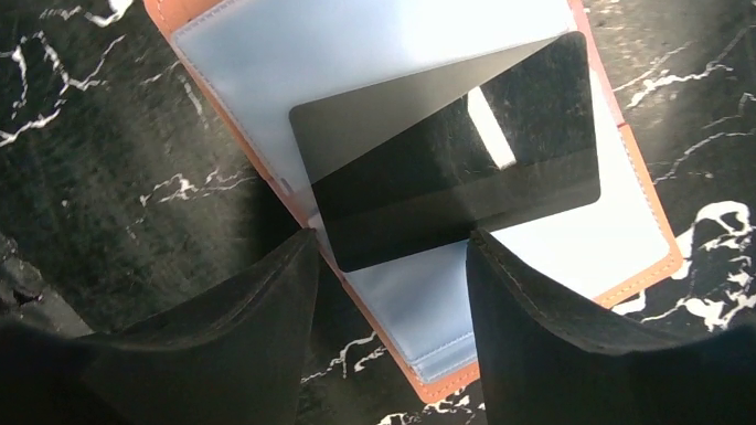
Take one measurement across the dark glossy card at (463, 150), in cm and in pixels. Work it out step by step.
Real size ~ 8.7 cm
Opposite edges: (313, 191), (593, 116)
Size in pixels = sqrt((593 - 313)**2 + (191 - 116)**2) = 290 px
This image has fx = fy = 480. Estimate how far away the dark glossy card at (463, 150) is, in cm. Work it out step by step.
Distance = focal length * real size / size in pixels = 480 * 8.7 / 290 = 14.4 cm
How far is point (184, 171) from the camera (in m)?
0.144
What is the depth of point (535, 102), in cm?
14.0
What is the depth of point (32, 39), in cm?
12.8
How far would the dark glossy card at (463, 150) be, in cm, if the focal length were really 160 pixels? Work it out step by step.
Distance = focal length * real size / size in pixels = 160 * 8.7 / 290 = 4.8 cm
